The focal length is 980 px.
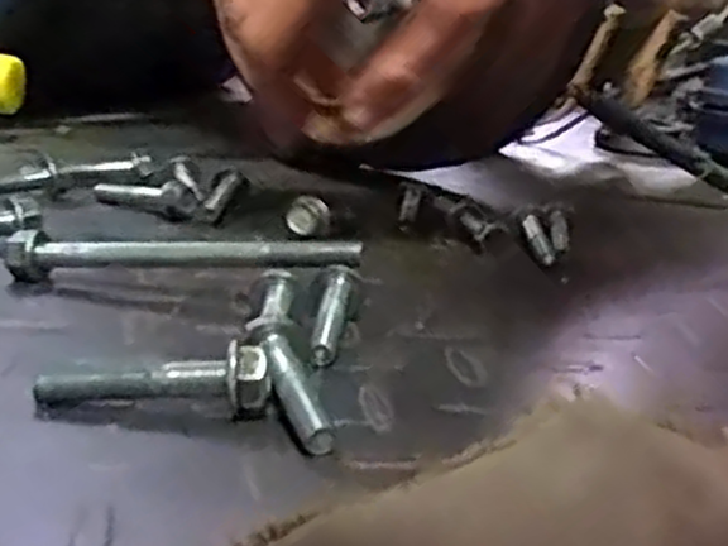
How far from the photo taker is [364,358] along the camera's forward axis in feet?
0.858

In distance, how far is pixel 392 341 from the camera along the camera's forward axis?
0.901 ft

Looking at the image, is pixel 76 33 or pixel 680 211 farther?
pixel 76 33

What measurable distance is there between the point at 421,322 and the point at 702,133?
509 millimetres

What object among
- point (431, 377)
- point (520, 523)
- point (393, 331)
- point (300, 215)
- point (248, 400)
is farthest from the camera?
point (300, 215)

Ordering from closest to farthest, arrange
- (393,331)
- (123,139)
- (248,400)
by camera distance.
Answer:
(248,400), (393,331), (123,139)

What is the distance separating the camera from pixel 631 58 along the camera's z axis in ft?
2.224

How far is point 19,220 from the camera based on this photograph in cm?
33.5

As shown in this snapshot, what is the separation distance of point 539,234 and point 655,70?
1.166 ft

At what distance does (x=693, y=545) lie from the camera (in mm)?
152

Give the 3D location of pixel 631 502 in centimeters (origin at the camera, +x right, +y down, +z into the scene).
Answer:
(4.4, 3.8, 15.9)

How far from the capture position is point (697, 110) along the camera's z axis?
2.323ft

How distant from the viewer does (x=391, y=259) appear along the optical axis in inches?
14.72

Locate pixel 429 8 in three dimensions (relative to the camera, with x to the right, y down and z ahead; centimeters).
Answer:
(2.1, -8.6, 31.6)

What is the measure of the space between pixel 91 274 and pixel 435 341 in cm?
10.7

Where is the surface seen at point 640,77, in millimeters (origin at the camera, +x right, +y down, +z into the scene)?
(199, -141, 687)

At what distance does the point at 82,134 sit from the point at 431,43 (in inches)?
12.24

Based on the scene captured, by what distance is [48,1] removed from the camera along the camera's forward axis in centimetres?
57.8

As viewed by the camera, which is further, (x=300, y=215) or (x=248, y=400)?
(x=300, y=215)

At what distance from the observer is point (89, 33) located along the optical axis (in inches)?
25.04

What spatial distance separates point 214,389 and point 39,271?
11.1 centimetres

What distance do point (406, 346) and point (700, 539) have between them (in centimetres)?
12.8

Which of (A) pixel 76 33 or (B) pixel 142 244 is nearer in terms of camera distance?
(B) pixel 142 244
